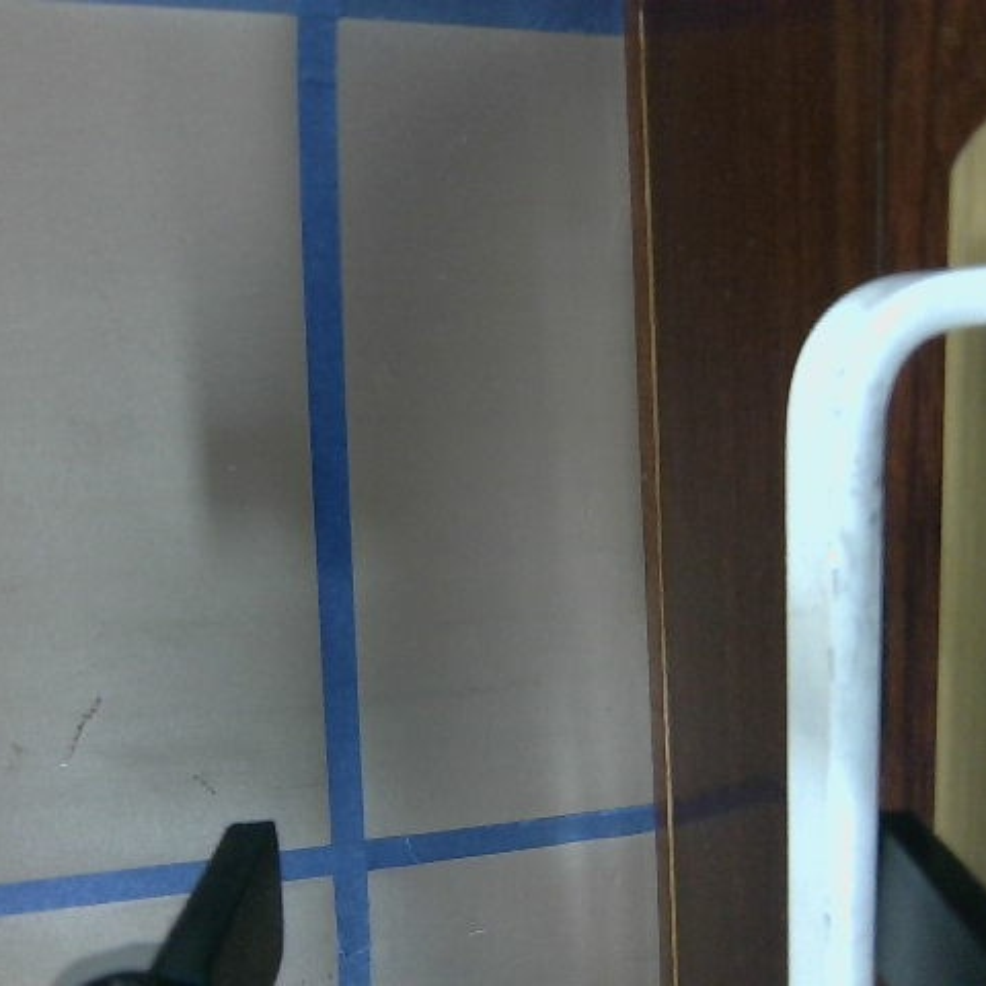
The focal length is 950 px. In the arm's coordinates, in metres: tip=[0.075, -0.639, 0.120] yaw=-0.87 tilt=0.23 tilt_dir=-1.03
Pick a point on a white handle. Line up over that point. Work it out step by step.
White handle: at (837, 619)
Going straight down, the gripper lands at: (435, 631)
Offset right in the picture: about 0.028 m
Offset up in the picture: about 0.044 m
Picture right, in the arm's axes = (cos(yaw), sin(yaw)) = (cos(-0.87), sin(-0.87)) = (0.645, -0.764)
Picture up, in the arm's axes = (-sin(yaw), cos(yaw)) = (0.764, 0.645)
Move = offset right * picture right + offset up * picture up = 0.028 * (0.645, -0.764) + 0.044 * (0.764, 0.645) = (0.052, 0.007) m
Goal = tip + move = (0.075, -0.639) + (0.052, 0.007) = (0.127, -0.632) m
Distance to move = sqrt(0.052^2 + 0.007^2) = 0.052 m
Lined up to begin with (within 0.02 m)? 0.052 >= 0.02, so no
